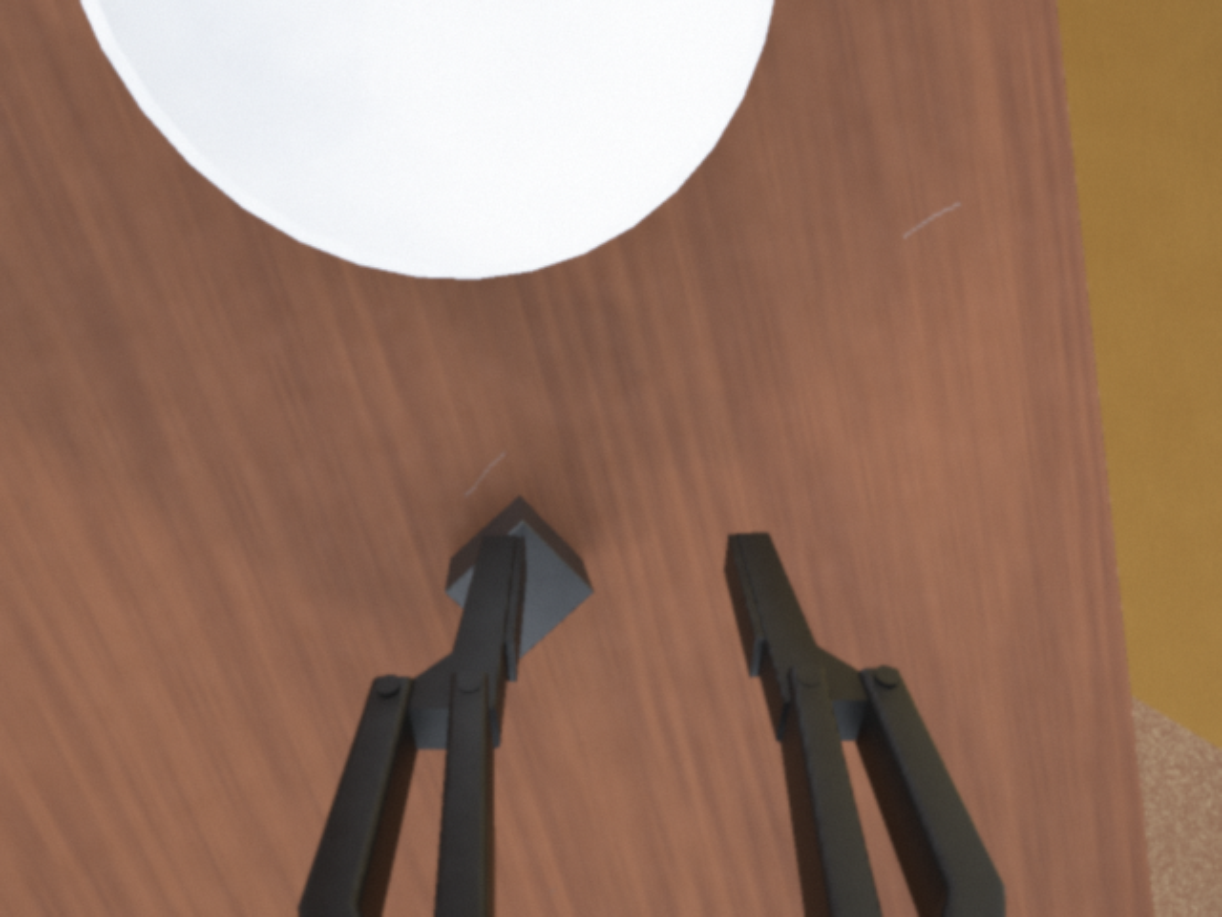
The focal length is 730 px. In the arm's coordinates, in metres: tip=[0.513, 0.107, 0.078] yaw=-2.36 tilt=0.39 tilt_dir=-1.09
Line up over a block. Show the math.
Block: at (547, 572)
Going straight down, the gripper lands at: (599, 505)
Error right in the image ≈ -0.018 m
Error up in the image ≈ -0.010 m
Image right, in the arm's axes = (cos(yaw), sin(yaw)) = (cos(-2.36), sin(-2.36)) = (-0.710, -0.704)
Image up, in the arm's axes = (-sin(yaw), cos(yaw)) = (0.704, -0.710)
Move = error right × image right + error up × image up = -0.018 × (-0.710, -0.704) + (-0.010) × (0.704, -0.710) = (0.006, 0.020) m
Goal = tip + move = (0.513, 0.107) + (0.006, 0.020) = (0.519, 0.127) m
Distance to move = √(0.006² + 0.020²) = 0.021 m
Lined up already (within 0.02 m)? 0.021 ≥ 0.02, so no
